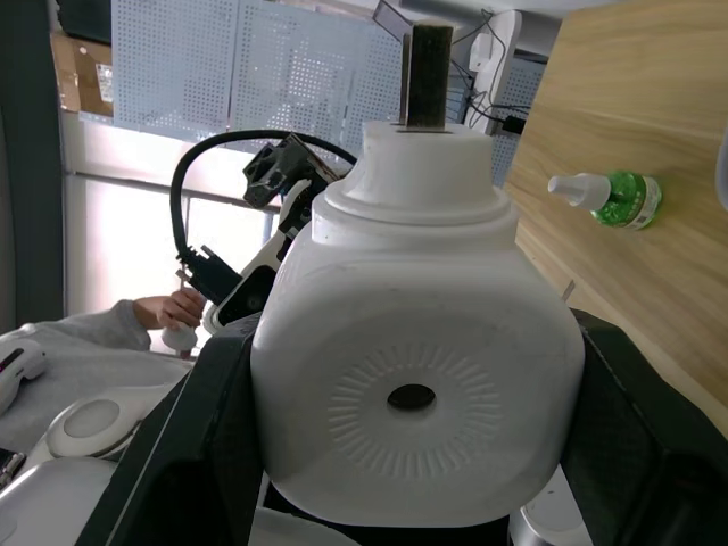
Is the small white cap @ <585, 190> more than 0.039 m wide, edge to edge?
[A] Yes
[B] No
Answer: [B]
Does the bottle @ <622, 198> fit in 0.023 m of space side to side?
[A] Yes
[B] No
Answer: [B]
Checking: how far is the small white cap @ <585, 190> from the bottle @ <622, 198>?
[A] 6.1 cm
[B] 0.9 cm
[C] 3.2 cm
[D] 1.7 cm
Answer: [C]
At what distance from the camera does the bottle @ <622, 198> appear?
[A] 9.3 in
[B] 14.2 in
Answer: [B]
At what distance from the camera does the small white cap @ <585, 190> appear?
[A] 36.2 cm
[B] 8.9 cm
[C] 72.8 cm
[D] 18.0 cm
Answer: [A]
